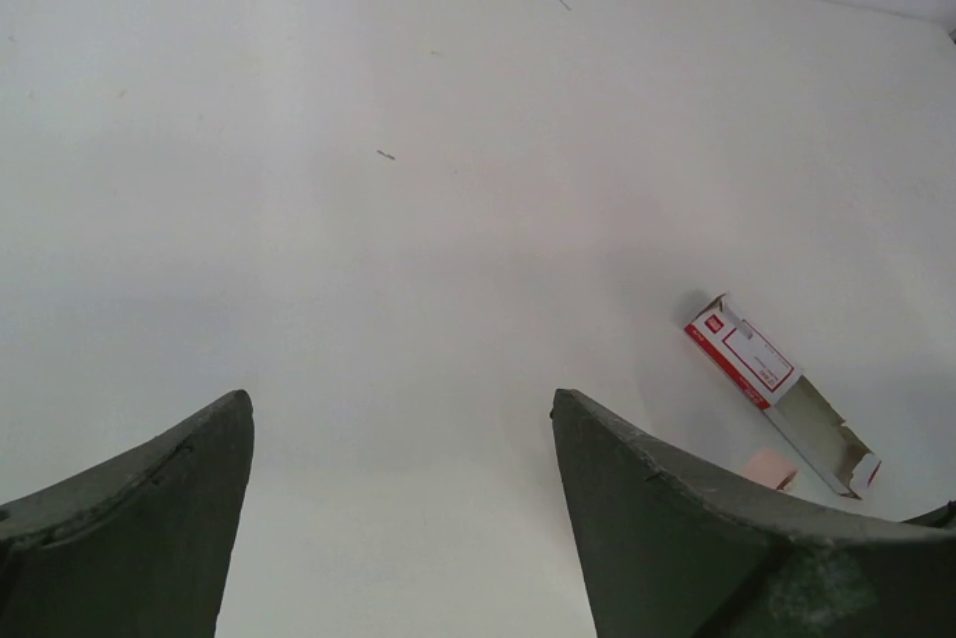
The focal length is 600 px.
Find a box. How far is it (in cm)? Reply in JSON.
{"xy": [767, 377], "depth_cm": 35.9}
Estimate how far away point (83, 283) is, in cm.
29.2
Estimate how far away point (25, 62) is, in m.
0.342
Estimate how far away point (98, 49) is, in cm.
36.0
